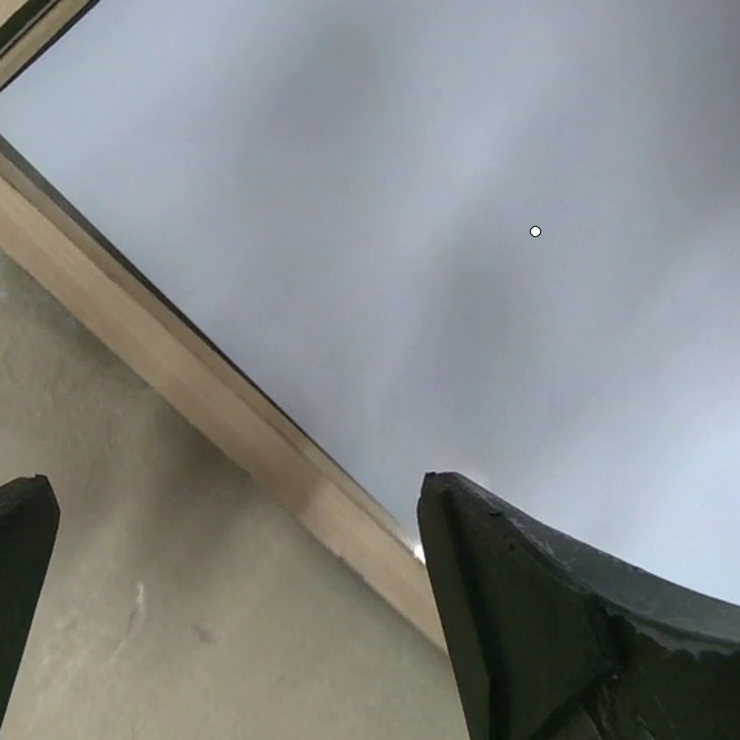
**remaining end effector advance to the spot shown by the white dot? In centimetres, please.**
9.5

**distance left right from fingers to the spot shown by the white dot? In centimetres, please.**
9.2 right

